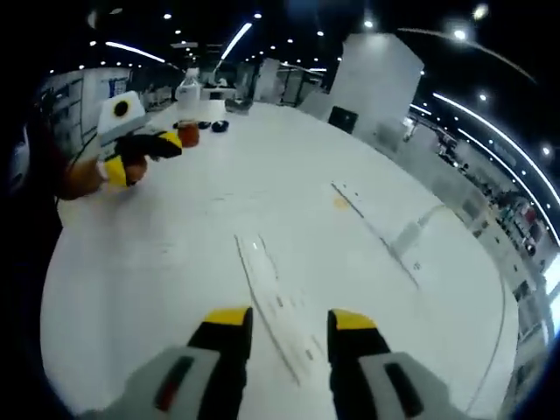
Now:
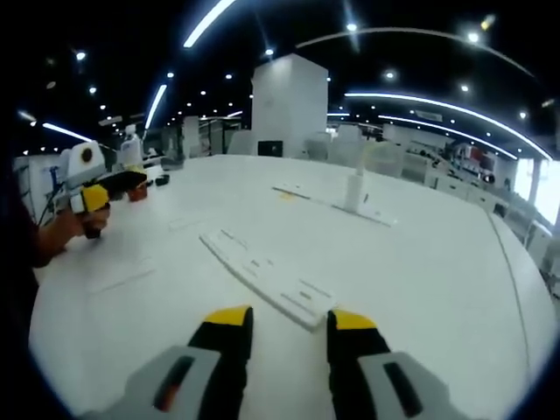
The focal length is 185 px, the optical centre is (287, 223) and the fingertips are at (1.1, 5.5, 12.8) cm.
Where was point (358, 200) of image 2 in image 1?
[407, 248]
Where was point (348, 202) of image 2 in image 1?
[397, 243]
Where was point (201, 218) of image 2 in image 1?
[245, 202]
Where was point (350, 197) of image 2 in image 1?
[401, 240]
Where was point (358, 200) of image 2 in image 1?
[407, 248]
